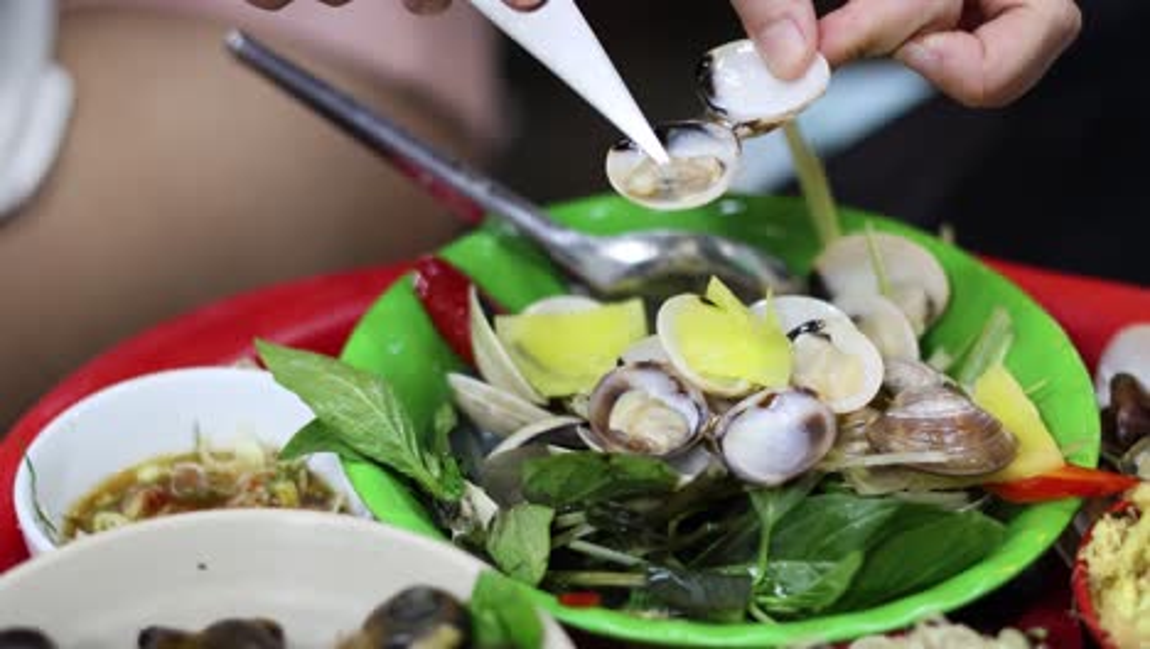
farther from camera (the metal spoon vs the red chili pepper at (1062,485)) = metal spoon
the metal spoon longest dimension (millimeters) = 191
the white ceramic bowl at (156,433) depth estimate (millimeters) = 726
